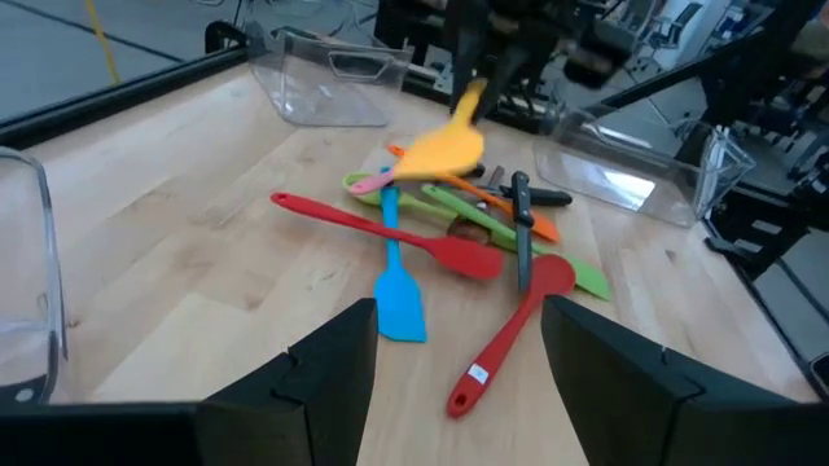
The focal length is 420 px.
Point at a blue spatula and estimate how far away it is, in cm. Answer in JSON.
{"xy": [402, 321], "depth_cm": 30.9}
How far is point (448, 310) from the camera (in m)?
0.335
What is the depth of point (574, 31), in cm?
29.8
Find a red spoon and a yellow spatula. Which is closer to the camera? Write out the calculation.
Red spoon: at (468, 258), depth: about 36.4 cm
Yellow spatula: at (454, 141), depth: about 27.8 cm
Compare the depths: 27.8 < 36.4
Answer: yellow spatula
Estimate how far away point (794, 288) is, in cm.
240.0
